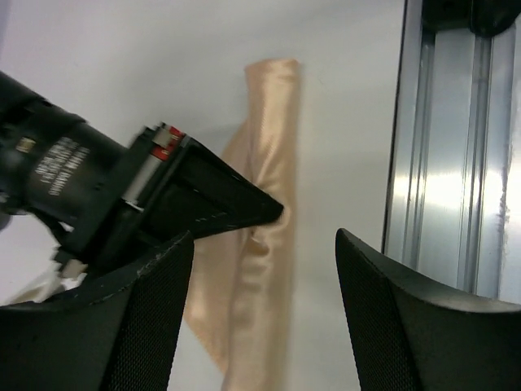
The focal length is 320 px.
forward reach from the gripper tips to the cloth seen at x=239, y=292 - 1 cm
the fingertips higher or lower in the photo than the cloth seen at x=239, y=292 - higher
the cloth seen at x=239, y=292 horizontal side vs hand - left
